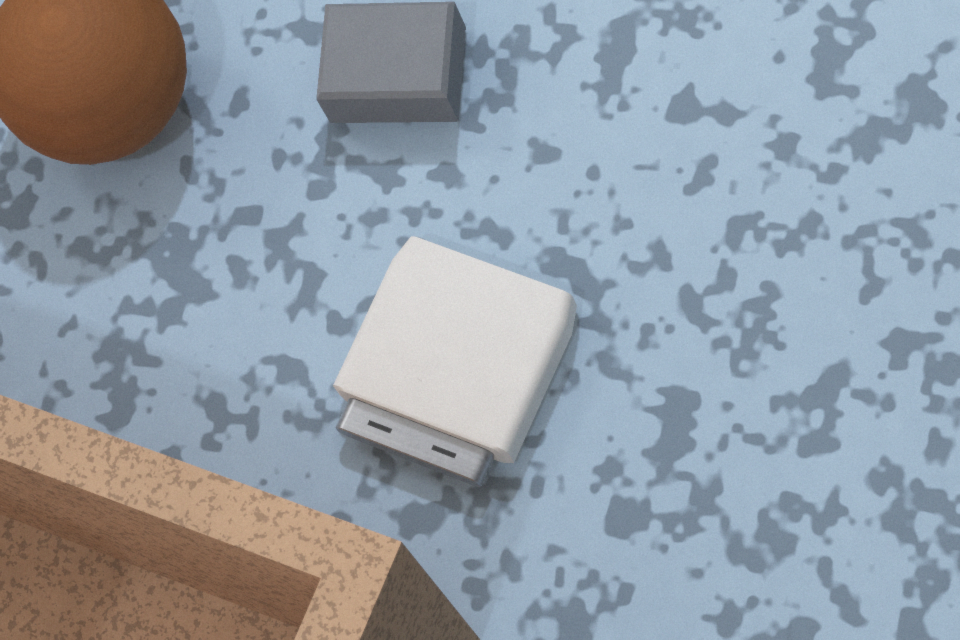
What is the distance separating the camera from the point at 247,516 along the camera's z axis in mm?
520

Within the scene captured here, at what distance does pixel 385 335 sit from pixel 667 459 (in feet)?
0.207

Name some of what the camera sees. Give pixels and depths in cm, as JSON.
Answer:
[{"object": "block", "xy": [391, 62], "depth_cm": 61.2}]

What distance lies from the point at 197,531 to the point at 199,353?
0.099 m

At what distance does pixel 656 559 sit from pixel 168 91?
142 millimetres

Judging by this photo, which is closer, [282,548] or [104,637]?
[282,548]

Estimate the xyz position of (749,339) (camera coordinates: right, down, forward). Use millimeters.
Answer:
(55, 4, 593)

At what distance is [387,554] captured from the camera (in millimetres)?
512

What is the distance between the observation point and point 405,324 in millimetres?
597

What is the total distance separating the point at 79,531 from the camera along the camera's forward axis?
583 millimetres

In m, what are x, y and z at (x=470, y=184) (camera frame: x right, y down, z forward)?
(-0.002, -0.029, 0.616)

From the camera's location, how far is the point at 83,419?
61.5 cm

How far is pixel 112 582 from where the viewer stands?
1.961 feet

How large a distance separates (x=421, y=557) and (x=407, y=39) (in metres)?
0.110

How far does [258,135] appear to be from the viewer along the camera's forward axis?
2.065 feet

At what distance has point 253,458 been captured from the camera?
604 millimetres

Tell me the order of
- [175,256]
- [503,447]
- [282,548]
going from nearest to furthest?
[282,548] → [503,447] → [175,256]

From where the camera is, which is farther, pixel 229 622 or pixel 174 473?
pixel 229 622
